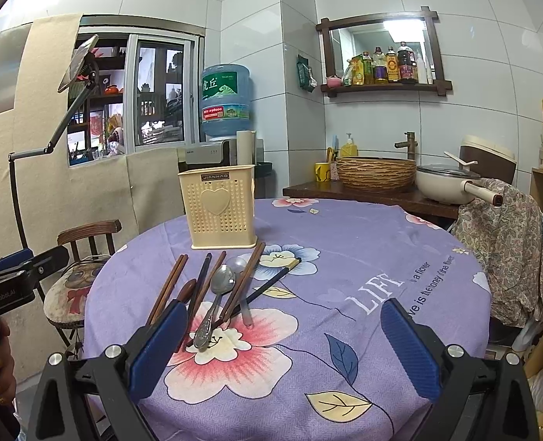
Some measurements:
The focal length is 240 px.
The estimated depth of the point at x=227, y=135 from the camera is 1.151 meters.
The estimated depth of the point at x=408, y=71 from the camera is 0.888 meters.
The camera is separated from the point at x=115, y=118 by 2.568 meters.
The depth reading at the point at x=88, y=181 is 0.852 meters.
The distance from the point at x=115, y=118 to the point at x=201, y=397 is 3.554 meters.
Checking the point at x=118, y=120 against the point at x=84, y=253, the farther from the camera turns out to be the point at x=118, y=120.
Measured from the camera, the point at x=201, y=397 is 0.152 meters away.
